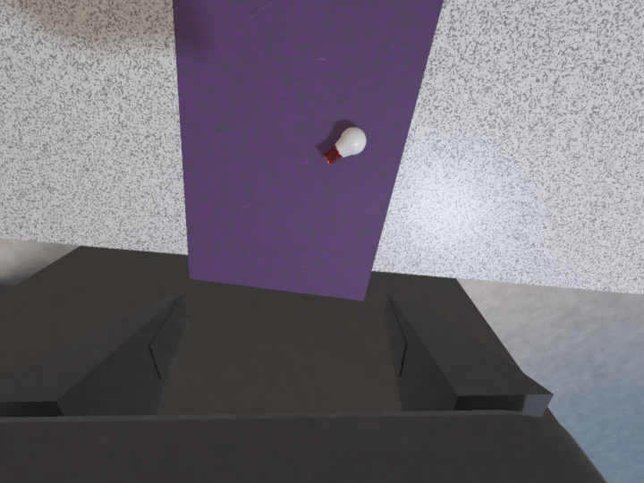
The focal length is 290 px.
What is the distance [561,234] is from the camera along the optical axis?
0.391 meters

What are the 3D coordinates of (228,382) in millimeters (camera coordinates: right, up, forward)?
(-197, -298, 620)

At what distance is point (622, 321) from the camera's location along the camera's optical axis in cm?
151.3

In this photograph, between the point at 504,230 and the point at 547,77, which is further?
the point at 504,230

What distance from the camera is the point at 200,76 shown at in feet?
1.025

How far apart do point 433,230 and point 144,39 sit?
39.1 centimetres

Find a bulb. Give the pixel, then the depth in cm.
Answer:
(346, 145), 31.7 cm

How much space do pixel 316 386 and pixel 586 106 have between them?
0.631 m

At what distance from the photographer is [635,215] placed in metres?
0.378

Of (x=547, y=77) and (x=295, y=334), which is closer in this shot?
(x=547, y=77)

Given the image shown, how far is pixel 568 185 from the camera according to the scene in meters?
0.361

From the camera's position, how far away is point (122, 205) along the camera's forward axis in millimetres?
379

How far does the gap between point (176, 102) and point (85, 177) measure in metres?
0.157

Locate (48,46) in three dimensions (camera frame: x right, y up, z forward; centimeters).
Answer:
(-28.1, 20.1, 30.2)

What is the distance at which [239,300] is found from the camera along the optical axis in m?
0.861

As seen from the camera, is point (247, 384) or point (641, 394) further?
point (641, 394)

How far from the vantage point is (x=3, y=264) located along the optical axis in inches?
55.01

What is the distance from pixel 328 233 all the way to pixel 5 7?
401 mm
